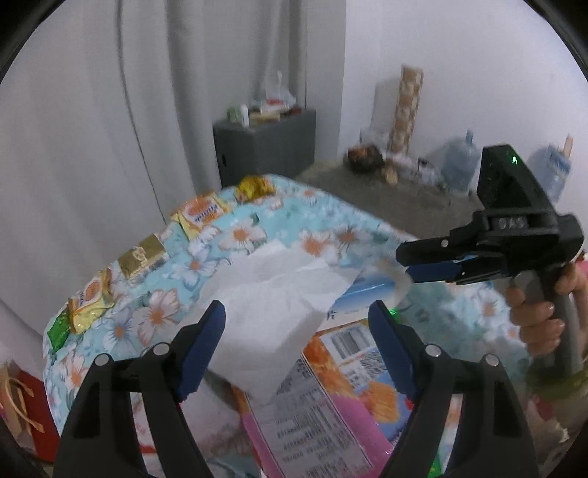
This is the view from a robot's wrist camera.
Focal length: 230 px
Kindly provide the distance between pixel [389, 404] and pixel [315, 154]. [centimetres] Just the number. 161.3
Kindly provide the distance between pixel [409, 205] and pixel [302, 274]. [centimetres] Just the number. 124.1
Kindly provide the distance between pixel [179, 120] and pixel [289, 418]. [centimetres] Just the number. 109.2
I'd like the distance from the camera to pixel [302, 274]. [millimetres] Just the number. 198
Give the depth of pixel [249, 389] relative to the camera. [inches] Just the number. 5.4
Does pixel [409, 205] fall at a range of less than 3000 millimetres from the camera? yep
